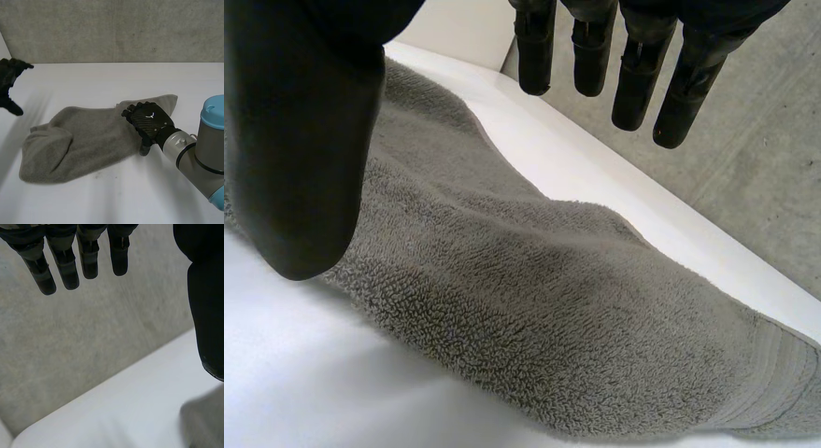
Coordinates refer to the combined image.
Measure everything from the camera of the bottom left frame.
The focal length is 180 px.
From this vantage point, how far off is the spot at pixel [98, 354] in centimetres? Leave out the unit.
67.8
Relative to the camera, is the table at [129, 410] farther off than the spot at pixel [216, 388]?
yes
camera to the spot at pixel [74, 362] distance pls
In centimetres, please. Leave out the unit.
65.6
